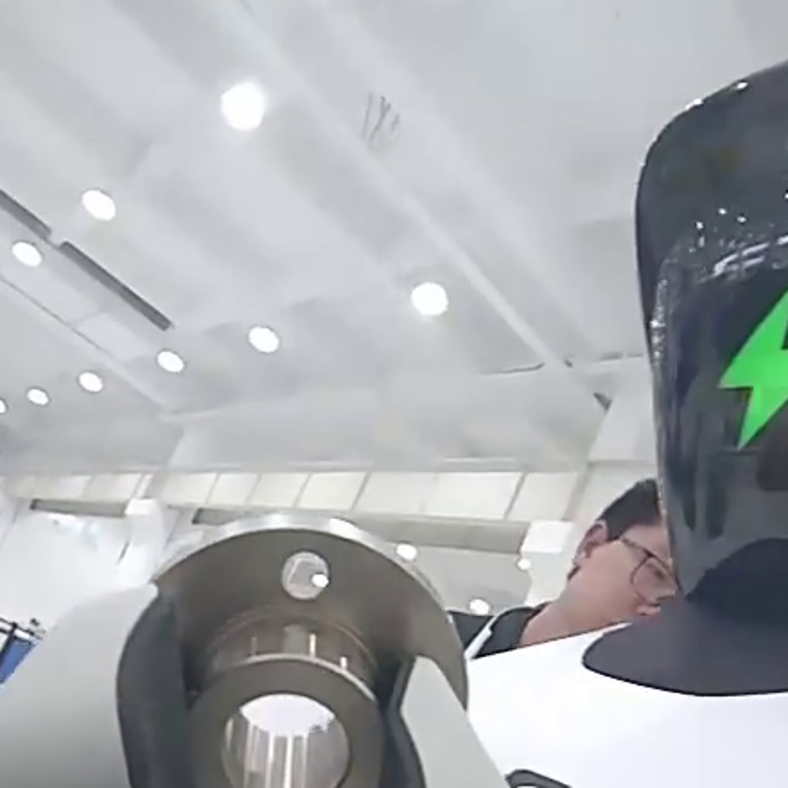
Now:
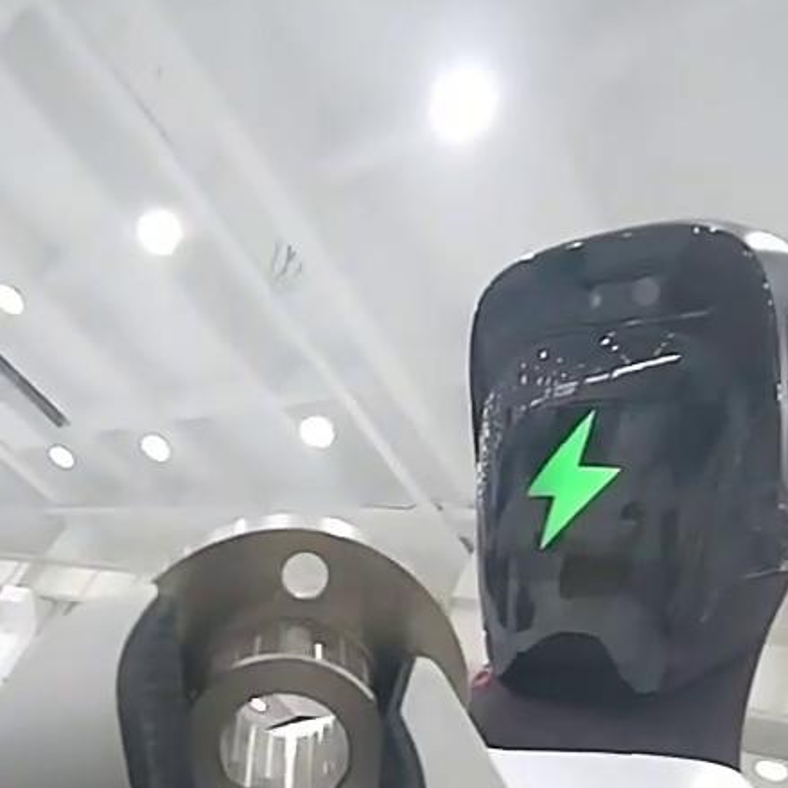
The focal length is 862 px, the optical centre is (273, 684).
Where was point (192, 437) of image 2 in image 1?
[301, 322]
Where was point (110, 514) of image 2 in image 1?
[226, 414]
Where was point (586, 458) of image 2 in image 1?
out of view
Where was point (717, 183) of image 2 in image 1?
out of view
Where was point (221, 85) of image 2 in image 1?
out of view
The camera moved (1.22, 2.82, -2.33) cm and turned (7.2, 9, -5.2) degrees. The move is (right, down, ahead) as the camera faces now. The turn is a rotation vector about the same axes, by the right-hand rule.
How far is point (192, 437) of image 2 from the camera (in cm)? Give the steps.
Match in image 1: (301, 322)
Lens distortion: small
Corrected for the turn = (301, 322) rotated by (-7.2, -9, 5.2) degrees = (194, 440)
Parallax in y = 440 - 437 = 3 px, too small to triangulate
Depth ≈ 729.8 cm
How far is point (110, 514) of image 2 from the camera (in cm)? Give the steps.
Match in image 1: (226, 414)
Lens distortion: small
Corrected for the turn = (226, 414) rotated by (-7.2, -9, 5.2) degrees = (111, 516)
Parallax in y = 516 - 514 = 2 px, too small to triangulate
Depth ≈ 858.0 cm
